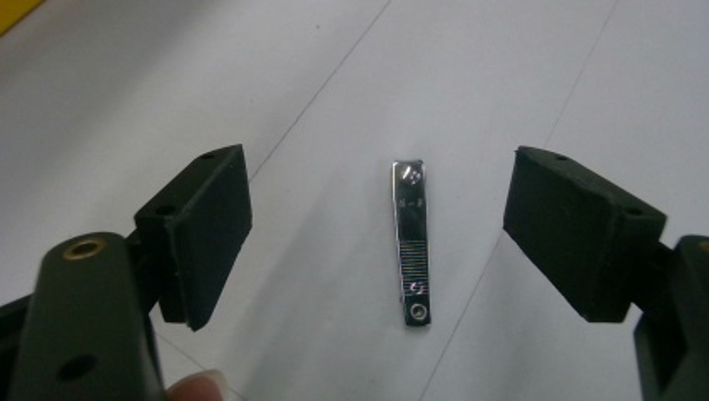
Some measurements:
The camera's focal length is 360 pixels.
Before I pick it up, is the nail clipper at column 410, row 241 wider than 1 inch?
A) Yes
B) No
B)
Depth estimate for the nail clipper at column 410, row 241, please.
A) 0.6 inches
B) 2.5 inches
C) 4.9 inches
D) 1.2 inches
C)
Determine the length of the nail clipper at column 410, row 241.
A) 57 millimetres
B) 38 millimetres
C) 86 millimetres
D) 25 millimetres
A)
